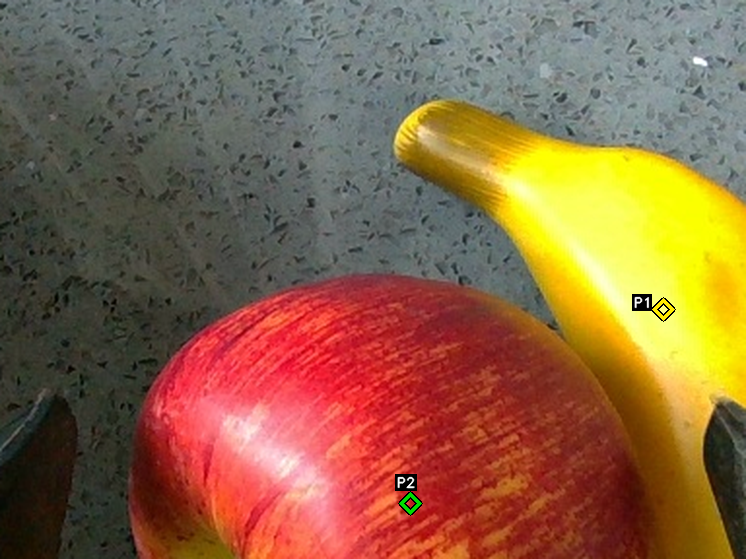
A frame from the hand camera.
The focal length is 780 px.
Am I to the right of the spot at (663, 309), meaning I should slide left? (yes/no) no
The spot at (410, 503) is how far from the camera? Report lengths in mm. 80 millimetres
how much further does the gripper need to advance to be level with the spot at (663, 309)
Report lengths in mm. 29 millimetres
